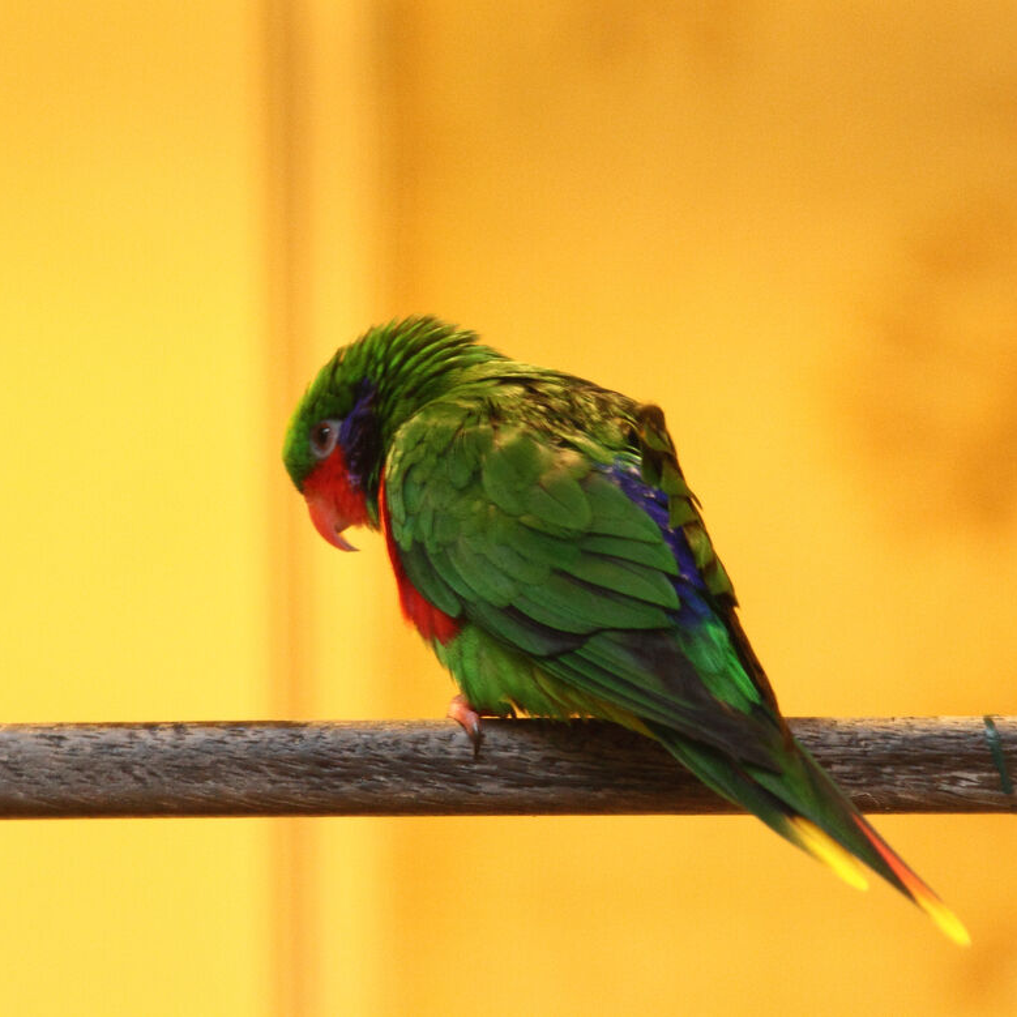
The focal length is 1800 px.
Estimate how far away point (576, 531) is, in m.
0.318
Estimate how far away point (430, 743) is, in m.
0.319
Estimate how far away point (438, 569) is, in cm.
33.3
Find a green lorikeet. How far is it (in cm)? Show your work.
Position in the image: (563, 569)
Edges: (338, 355), (964, 939)
Span in the image = √((964 - 338)² + (939 - 355)²) = 856 px
True span ≈ 15.5 cm
Depth = focal length × true span / span in the image = 1800 × 15.5 / 856 = 32.6 cm
